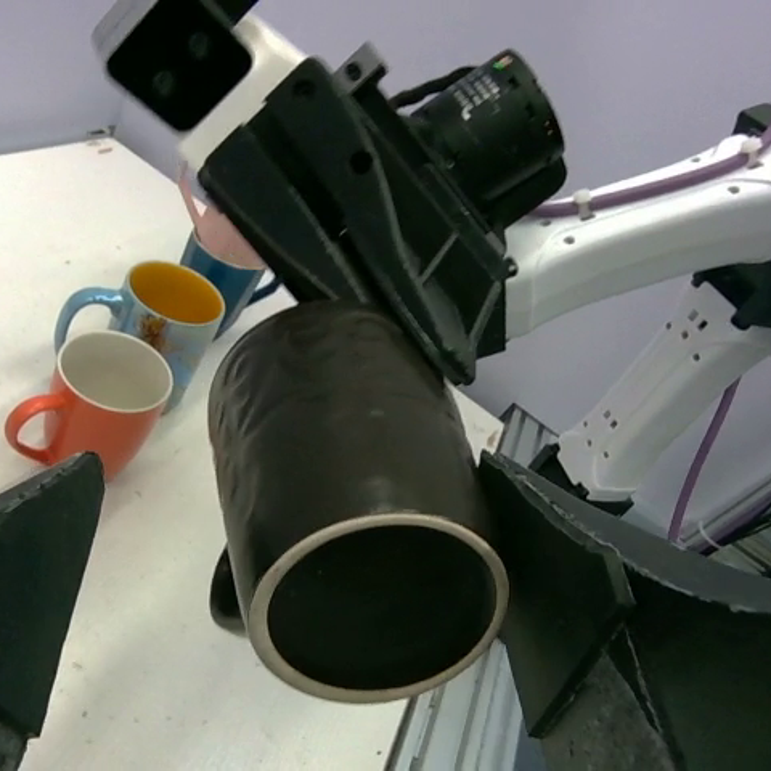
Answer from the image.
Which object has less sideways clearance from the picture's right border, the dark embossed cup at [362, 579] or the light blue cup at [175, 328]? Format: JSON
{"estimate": "the dark embossed cup"}

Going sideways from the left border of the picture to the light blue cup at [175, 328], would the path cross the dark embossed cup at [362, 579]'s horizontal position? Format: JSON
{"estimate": "no"}

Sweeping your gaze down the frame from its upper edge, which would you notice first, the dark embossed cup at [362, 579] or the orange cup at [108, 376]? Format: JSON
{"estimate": "the orange cup"}

